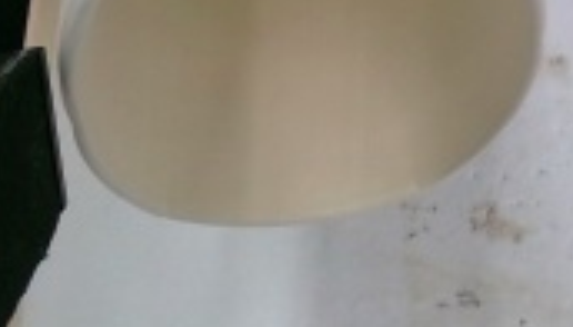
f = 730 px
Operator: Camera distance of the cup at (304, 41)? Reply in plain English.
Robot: Its depth is about 138mm.
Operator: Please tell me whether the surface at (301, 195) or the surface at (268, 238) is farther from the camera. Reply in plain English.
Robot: The surface at (268, 238) is the farther one.
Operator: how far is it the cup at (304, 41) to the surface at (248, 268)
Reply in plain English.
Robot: Straight line: 147mm.
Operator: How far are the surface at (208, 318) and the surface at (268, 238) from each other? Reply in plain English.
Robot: Close to 36mm.
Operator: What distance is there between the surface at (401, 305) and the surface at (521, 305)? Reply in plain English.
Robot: It's about 44mm.
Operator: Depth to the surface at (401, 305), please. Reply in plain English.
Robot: It's 267mm away.
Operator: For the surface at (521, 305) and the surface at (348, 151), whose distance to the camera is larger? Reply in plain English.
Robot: The surface at (521, 305).
